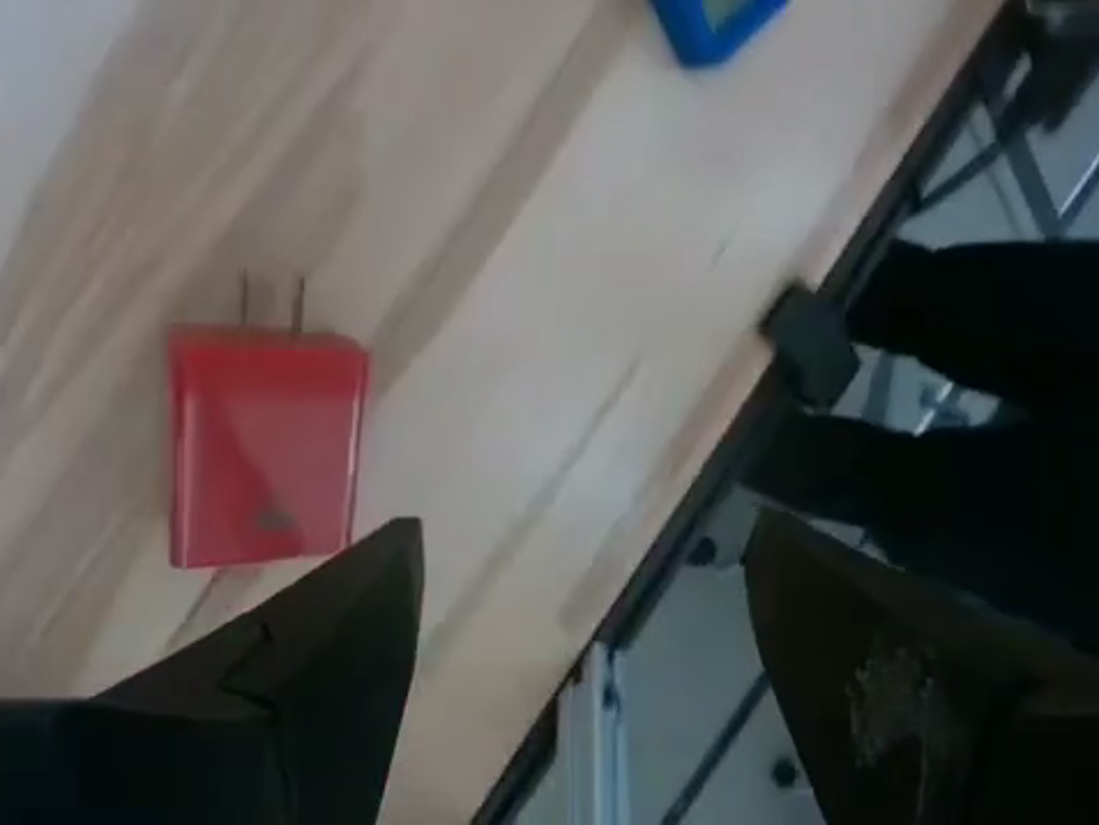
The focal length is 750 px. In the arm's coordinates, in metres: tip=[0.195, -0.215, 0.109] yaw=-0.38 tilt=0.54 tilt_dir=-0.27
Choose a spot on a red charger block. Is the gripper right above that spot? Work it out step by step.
Red charger block: at (263, 445)
Spot straight below the gripper: (364, 395)
Offset right in the image ≈ -0.026 m
Offset up in the image ≈ -0.009 m
Image right, in the arm's axes = (cos(yaw), sin(yaw)) = (cos(-0.38), sin(-0.38)) = (0.929, -0.371)
Image up, in the arm's axes = (-sin(yaw), cos(yaw)) = (0.371, 0.929)
Move = offset right × image right + offset up × image up = -0.026 × (0.929, -0.371) + (-0.009) × (0.371, 0.929) = (-0.027, 0.001) m
Target = tip + move = (0.195, -0.215) + (-0.027, 0.001) = (0.168, -0.214) m
Distance to move = √((-0.027)² + 0.001²) = 0.027 m
Lined up (within 0.02 m)? 0.027 ≥ 0.02, so no
